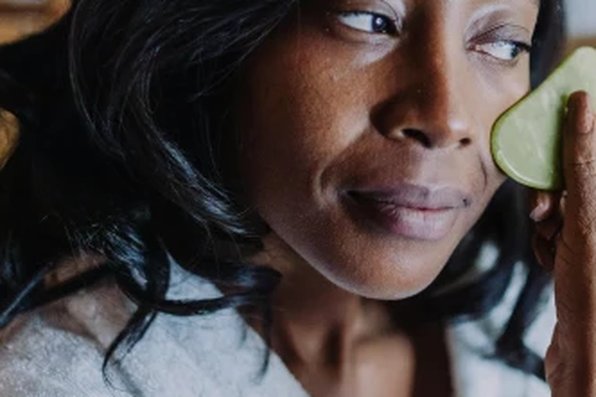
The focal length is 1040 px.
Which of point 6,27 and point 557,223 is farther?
point 6,27

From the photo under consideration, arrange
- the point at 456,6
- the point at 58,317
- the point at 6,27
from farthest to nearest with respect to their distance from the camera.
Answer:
the point at 6,27
the point at 58,317
the point at 456,6

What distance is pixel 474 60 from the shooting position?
54 cm

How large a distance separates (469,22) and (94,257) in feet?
0.90

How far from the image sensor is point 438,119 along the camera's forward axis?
0.51 m

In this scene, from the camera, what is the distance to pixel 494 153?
1.76 feet

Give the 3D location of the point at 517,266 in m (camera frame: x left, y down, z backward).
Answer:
(-0.17, 0.05, -0.82)

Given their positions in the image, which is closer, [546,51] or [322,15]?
[322,15]

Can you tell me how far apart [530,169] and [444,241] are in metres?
0.06

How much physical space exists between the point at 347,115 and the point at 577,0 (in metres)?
0.70

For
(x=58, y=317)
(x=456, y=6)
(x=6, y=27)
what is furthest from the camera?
(x=6, y=27)

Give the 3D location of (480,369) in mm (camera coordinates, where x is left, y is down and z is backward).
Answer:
(-130, 122, -740)

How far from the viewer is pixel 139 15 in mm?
548

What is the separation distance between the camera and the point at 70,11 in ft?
1.97

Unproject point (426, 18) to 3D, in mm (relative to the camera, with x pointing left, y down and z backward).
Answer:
(-65, -90, -516)

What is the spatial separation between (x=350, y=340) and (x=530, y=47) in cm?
24

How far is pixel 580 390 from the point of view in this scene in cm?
55

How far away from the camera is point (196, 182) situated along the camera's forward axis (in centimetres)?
58

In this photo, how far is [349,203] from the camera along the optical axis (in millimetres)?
533

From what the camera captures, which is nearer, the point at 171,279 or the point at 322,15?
the point at 322,15

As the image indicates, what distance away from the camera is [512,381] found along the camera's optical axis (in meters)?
0.75

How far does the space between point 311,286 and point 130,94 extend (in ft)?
0.67

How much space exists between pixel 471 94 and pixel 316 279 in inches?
8.3
